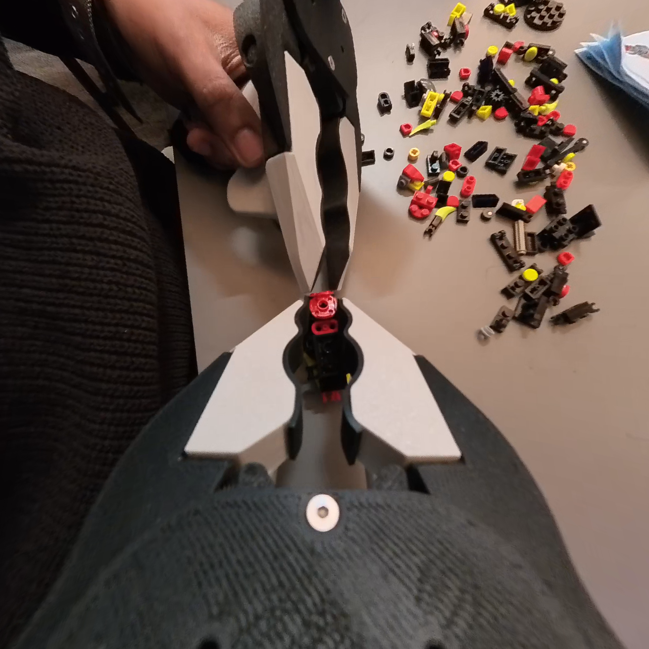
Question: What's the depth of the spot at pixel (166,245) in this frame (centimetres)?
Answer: 18.8

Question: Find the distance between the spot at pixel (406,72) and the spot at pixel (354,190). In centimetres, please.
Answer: 14.5

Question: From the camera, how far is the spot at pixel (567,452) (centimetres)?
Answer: 15.5

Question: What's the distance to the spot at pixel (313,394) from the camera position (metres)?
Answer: 0.167

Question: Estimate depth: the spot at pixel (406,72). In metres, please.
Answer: 0.224

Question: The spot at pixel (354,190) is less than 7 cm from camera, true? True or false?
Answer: false

